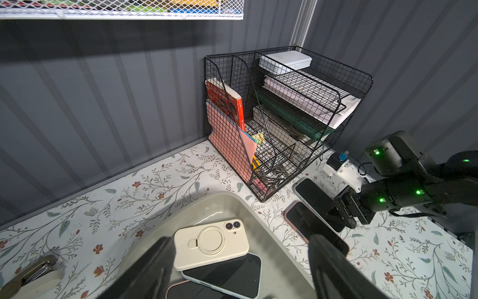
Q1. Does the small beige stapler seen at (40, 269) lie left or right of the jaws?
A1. left

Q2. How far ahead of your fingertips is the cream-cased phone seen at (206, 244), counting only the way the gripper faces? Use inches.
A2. 6.4in

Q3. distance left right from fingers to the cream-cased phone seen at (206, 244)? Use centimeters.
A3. left 6.5cm

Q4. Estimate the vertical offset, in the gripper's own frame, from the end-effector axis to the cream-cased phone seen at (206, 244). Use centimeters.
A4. down 22.9cm

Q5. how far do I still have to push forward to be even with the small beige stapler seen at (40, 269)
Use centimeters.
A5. 10.9cm

